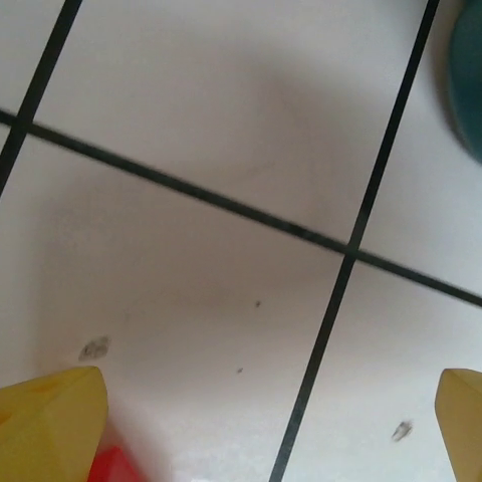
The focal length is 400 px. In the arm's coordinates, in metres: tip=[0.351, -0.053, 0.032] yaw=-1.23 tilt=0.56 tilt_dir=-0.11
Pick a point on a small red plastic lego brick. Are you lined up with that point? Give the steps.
Small red plastic lego brick: pixel (111, 467)
Spot straight below the gripper: (248, 361)
Offset right in the picture: about -0.038 m
Offset up in the picture: about -0.025 m
Picture right, in the arm's axes = (cos(yaw), sin(yaw)) = (cos(-1.23), sin(-1.23)) = (0.334, -0.942)
Picture up, in the arm's axes = (-sin(yaw), cos(yaw)) = (0.942, 0.334)
Move = offset right * picture right + offset up * picture up = -0.038 * (0.334, -0.942) + (-0.025) * (0.942, 0.334) = (-0.036, 0.027) m
Goal = tip + move = (0.351, -0.053) + (-0.036, 0.027) = (0.315, -0.026) m
Distance to move = sqrt((-0.036)^2 + 0.027^2) = 0.045 m
Lined up (within 0.02 m)? 0.045 >= 0.02, so no
